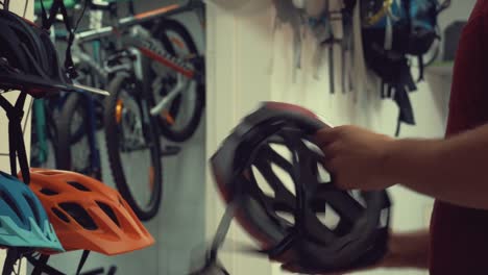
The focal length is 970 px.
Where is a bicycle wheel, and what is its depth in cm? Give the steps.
Pixel: (133, 147)
Edges: (119, 74), (146, 220)
Apparent span = √((146 − 119)² + (220 − 74)²) = 148 px
True span ≈ 66.5 cm
Depth = focal length × true span / apparent span = 970 × 66.5 / 148 = 435.8 cm
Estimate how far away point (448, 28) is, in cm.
457.2
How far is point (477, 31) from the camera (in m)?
1.923
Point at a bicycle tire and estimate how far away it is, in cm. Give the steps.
Pixel: (117, 150)
Edges: (114, 77), (149, 219)
Apparent span = √((149 − 114)² + (219 − 77)²) = 146 px
True span ≈ 61.2 cm
Depth = focal length × true span / apparent span = 970 × 61.2 / 146 = 406.6 cm
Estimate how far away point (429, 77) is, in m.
4.563
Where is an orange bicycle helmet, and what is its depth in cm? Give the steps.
Pixel: (88, 214)
Edges: (30, 174), (145, 247)
Apparent span = √((145 − 30)² + (247 − 174)²) = 136 px
True span ≈ 29.8 cm
Depth = focal length × true span / apparent span = 970 × 29.8 / 136 = 212.5 cm
